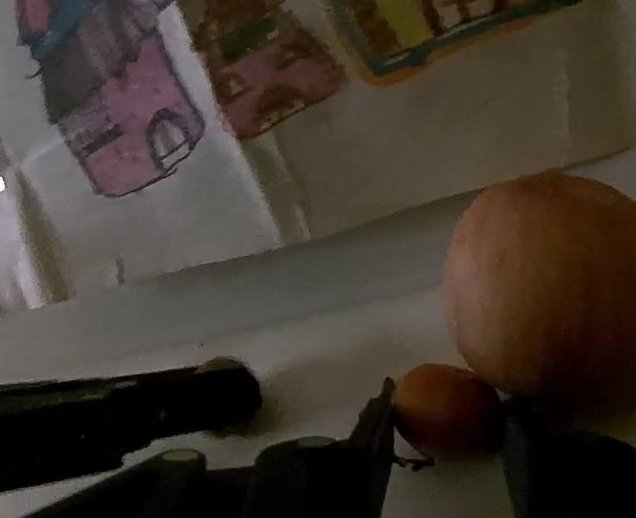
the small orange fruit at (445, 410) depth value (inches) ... 5.1
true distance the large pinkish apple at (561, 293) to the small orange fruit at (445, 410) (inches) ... 1.4
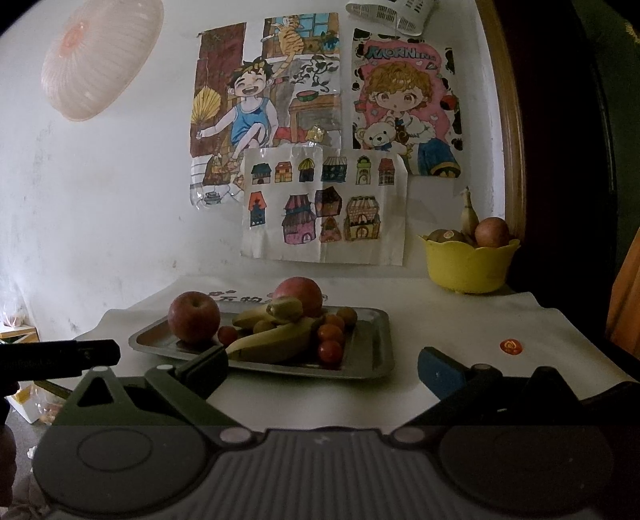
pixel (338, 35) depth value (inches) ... 21.6
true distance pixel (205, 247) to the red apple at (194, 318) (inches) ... 16.6
